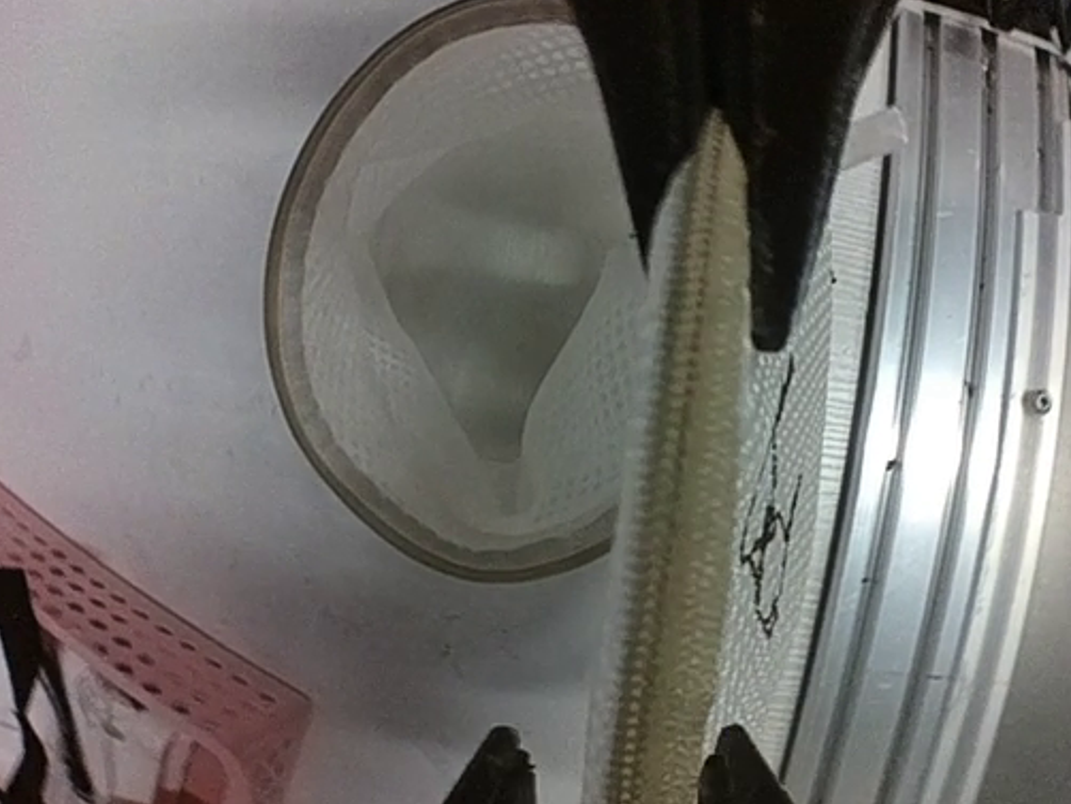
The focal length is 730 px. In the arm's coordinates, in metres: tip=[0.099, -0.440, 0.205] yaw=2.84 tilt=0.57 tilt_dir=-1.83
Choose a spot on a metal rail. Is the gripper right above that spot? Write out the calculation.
Metal rail: at (944, 423)
Where the gripper would land: (635, 580)
Gap right in the picture: about 0.126 m
Gap up in the picture: about 0.061 m
Picture right, in the arm's axes = (cos(yaw), sin(yaw)) = (cos(2.84), sin(2.84)) = (-0.955, 0.297)
Picture up, in the arm's axes = (-sin(yaw), cos(yaw)) = (-0.297, -0.955)
Move = gap right * picture right + gap up * picture up = 0.126 * (-0.955, 0.297) + 0.061 * (-0.297, -0.955) = (-0.138, -0.021) m
Goal = tip + move = (0.099, -0.440) + (-0.138, -0.021) = (-0.039, -0.461) m
Distance to move = sqrt((-0.138)^2 + (-0.021)^2) = 0.140 m
Lined up (within 0.02 m)? 0.140 >= 0.02, so no
